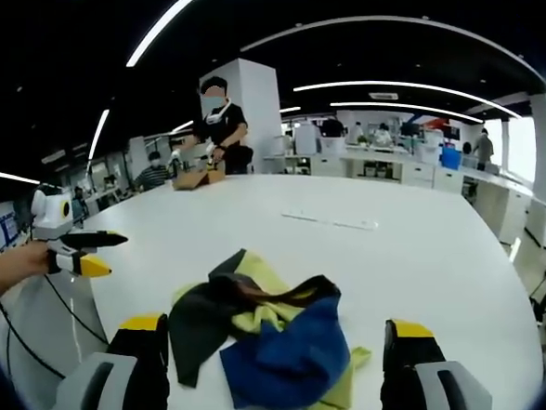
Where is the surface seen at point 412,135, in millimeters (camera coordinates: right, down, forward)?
(4067, -2187, 4475)

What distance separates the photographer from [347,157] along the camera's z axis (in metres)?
2.294

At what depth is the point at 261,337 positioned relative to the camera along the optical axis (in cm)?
17.8

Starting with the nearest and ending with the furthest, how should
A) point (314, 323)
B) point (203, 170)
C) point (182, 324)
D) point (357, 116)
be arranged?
point (314, 323) < point (182, 324) < point (203, 170) < point (357, 116)

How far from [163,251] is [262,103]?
309.7 centimetres

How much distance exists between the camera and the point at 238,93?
2.653m

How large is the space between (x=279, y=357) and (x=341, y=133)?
457.5 cm

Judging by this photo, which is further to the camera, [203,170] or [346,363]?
[203,170]

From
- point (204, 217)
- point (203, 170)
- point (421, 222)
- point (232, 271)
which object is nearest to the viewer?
point (232, 271)

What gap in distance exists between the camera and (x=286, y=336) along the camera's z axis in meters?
0.175

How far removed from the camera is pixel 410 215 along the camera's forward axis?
1.719 feet

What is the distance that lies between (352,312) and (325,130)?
15.136 ft

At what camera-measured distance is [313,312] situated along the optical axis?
0.682 ft

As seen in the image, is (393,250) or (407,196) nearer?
(393,250)

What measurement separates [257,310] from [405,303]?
0.228m

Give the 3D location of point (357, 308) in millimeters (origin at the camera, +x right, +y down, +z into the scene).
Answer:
(127, 149, 242)

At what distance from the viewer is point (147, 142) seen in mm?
4906

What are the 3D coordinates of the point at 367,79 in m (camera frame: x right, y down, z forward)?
(2.279, -3.170, 3.730)

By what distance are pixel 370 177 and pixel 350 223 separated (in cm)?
442.3

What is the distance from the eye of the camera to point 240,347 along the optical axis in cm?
18.7

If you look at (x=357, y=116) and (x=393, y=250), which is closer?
(x=393, y=250)

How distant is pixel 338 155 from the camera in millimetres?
2311

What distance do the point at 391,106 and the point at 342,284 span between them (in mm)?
6928
